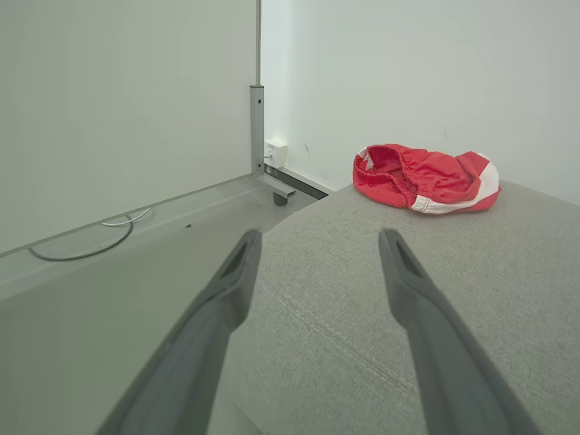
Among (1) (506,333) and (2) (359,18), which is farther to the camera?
(2) (359,18)

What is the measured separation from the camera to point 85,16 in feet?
1.96

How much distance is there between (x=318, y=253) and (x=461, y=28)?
659mm

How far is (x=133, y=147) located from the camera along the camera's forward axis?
29.93 inches

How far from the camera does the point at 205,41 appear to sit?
78.4cm

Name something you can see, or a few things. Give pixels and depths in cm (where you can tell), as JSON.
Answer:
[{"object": "floor", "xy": [50, 350], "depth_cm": 54.4}, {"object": "cable", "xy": [86, 255]}, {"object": "garment", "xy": [425, 179], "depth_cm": 39.3}]

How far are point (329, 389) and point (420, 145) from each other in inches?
27.70

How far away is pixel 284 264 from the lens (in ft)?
1.05

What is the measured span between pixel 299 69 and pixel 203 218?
1.918ft

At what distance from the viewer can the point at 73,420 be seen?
0.44m

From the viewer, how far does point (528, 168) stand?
2.002 feet

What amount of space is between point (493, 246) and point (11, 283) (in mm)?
942

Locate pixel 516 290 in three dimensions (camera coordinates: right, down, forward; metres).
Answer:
(0.218, 0.070, 0.256)

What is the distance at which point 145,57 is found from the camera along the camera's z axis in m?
0.70

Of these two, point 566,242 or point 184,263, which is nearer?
point 566,242

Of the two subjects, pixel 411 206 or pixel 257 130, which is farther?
pixel 257 130

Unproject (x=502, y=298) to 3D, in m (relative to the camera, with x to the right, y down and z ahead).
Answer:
(0.199, 0.076, 0.250)

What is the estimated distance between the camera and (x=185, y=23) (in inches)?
28.92
